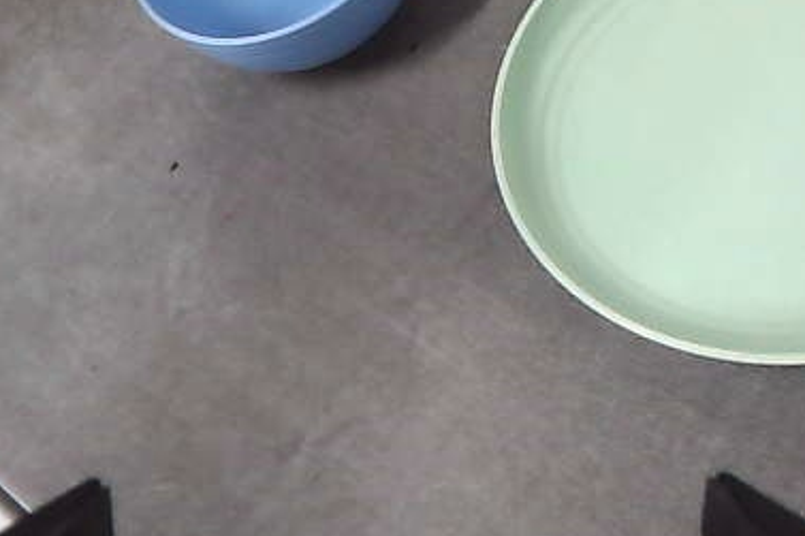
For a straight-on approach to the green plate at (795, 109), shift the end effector 0.142 metres right and 0.001 metres up.
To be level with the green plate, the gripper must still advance 0.248 metres.
